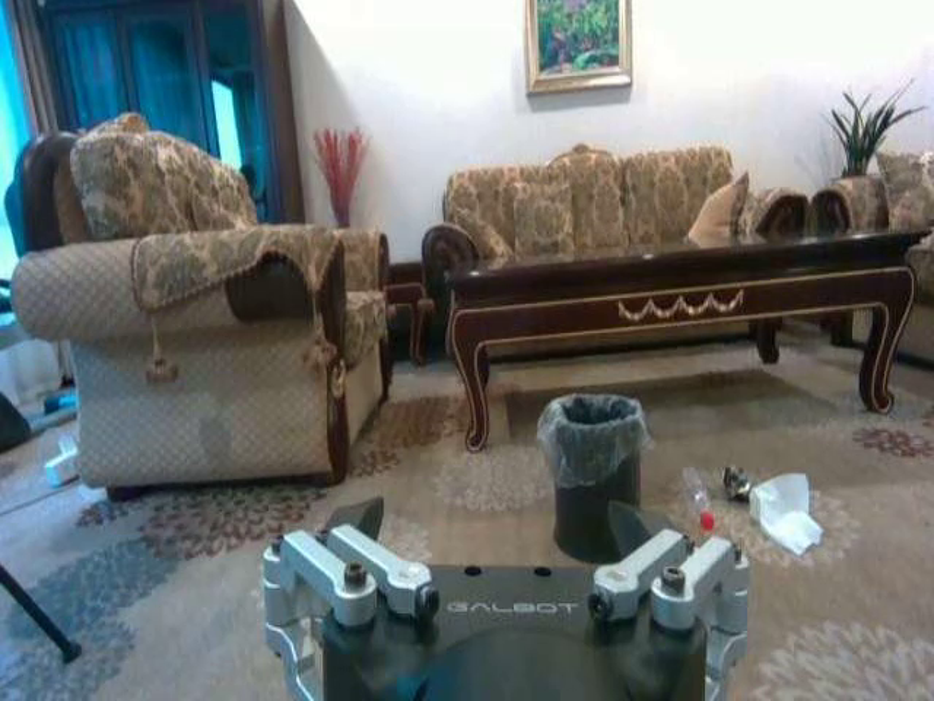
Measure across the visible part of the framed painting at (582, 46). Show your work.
Real size ~ 76.2 cm
Edges: (527, 46), (631, 46)
Apparent size = 631 - 527 = 104 px
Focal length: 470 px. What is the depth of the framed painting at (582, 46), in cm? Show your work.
Distance from the camera = focal length * real size / apparent size = 470 * 76.2 / 104 = 344.4 cm
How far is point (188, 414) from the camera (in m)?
1.567
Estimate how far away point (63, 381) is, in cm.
322.1
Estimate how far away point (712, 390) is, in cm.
211.0
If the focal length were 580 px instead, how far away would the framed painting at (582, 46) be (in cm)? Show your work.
Distance from the camera = focal length * real size / apparent size = 580 * 76.2 / 104 = 425.0 cm
